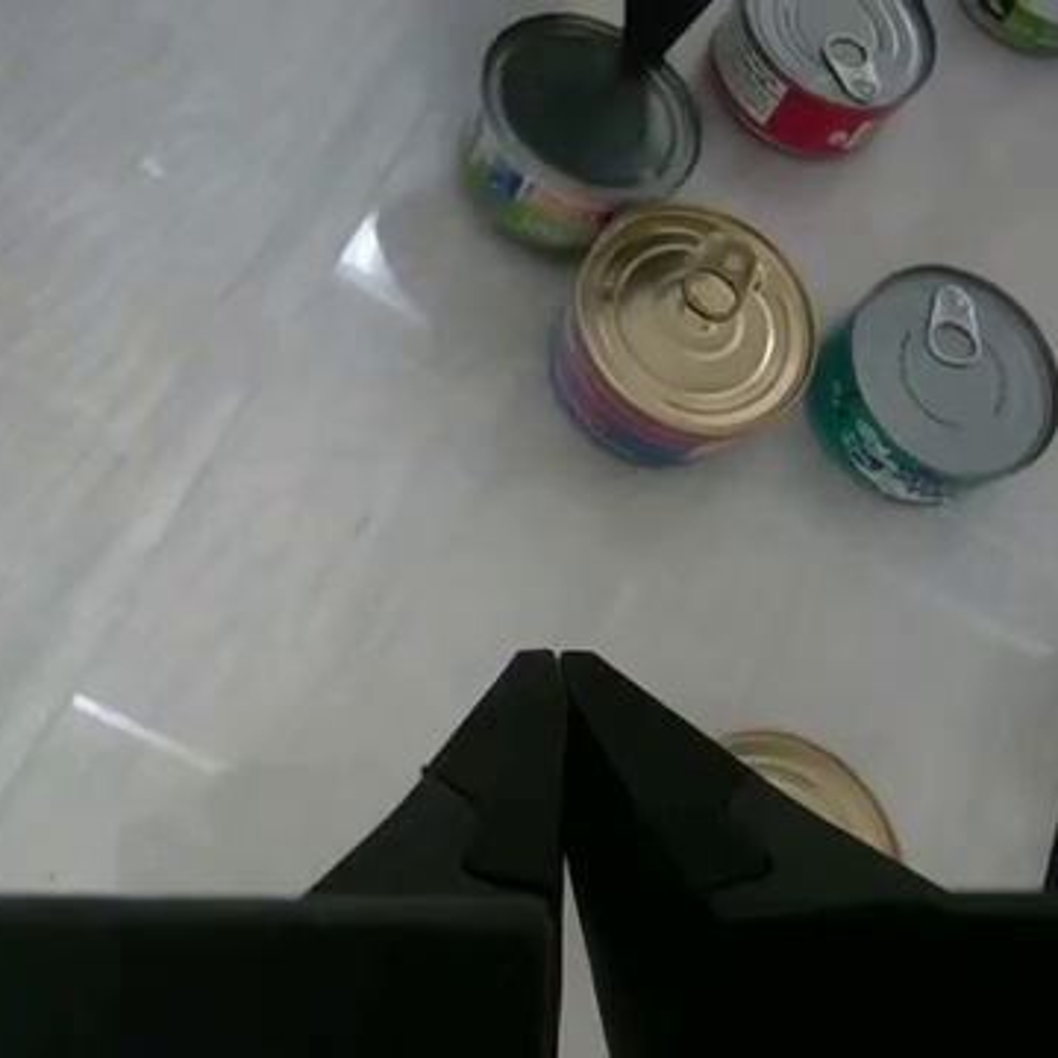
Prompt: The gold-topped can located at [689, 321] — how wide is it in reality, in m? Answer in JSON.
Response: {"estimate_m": 0.089}

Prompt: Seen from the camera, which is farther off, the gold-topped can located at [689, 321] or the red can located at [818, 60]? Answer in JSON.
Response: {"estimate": "red can"}

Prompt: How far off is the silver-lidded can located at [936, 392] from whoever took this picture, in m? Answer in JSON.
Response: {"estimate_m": 0.349}

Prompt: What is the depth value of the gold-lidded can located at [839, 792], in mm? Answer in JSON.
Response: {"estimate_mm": 285}

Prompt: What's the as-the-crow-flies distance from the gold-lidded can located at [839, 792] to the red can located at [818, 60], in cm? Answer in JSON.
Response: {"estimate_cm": 28.7}

